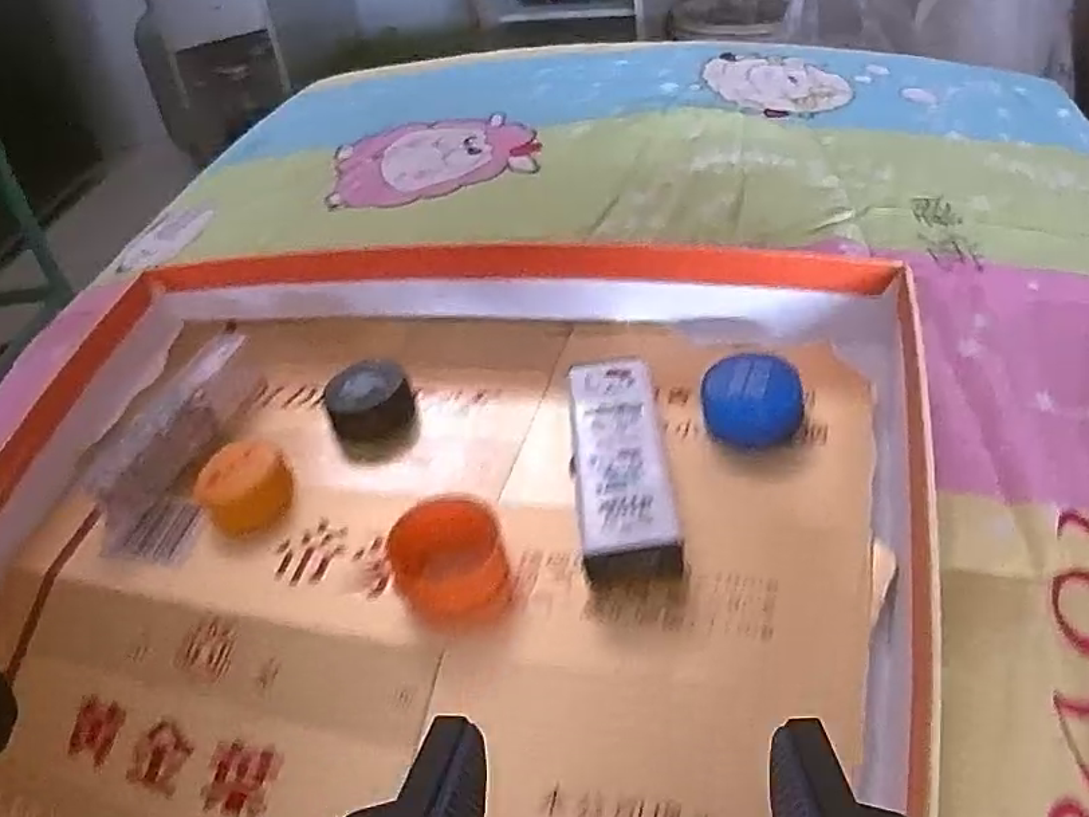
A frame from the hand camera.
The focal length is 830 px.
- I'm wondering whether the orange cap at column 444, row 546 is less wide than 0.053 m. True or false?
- True.
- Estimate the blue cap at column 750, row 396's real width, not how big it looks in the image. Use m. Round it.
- 0.03 m.
